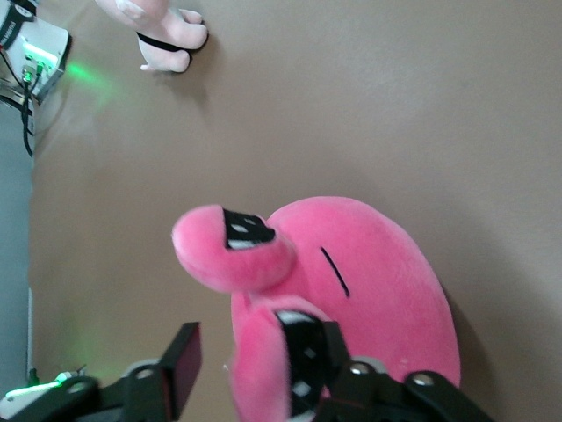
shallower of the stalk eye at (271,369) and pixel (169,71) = stalk eye at (271,369)
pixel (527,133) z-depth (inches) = 10.7
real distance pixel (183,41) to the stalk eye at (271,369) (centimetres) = 56.0
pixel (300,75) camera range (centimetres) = 43.1
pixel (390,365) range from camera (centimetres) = 17.2
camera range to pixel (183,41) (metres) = 0.554
